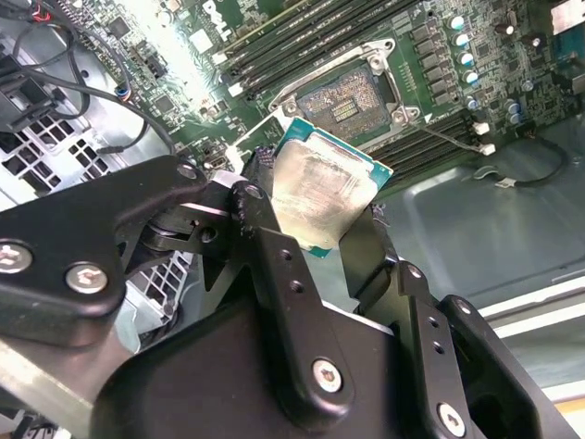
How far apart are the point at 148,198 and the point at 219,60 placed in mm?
198

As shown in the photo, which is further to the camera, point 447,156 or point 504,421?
point 447,156

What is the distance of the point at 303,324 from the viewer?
7.0cm

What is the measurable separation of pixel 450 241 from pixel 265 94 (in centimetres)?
17.5

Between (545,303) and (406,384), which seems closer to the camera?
(406,384)

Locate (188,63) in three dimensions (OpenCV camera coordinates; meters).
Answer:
(-0.076, -0.115, 0.268)

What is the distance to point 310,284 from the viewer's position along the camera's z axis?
0.082 metres

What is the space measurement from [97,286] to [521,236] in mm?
253

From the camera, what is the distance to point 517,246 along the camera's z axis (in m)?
0.233

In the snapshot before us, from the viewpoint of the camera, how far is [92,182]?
0.080m

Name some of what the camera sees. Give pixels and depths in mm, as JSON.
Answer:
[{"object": "cpu", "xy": [325, 197], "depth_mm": 148}]

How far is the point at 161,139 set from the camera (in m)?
0.318

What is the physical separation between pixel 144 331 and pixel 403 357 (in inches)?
11.50

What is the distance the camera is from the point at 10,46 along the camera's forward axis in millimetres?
248

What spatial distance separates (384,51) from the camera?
0.260 metres

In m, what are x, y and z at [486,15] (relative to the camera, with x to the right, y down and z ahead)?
(0.132, -0.139, 0.247)

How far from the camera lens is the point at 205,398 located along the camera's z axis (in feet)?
0.182
